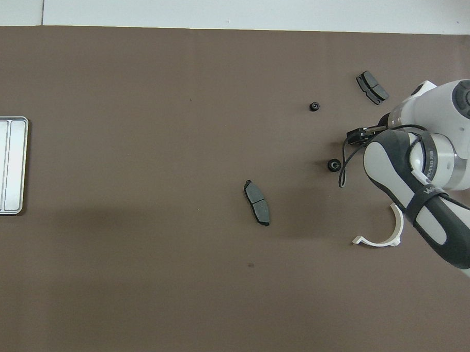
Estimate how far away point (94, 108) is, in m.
0.894
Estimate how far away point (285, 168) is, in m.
0.885
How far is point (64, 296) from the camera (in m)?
0.833
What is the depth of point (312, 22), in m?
0.935
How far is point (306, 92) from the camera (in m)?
0.908
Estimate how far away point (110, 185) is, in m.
0.873
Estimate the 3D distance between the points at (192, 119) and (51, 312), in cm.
57.1
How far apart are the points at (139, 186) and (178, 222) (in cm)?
13.2
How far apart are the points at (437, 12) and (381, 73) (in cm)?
23.5
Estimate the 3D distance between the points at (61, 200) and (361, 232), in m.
0.733
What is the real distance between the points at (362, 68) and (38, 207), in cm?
89.1
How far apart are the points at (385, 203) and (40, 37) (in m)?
0.971
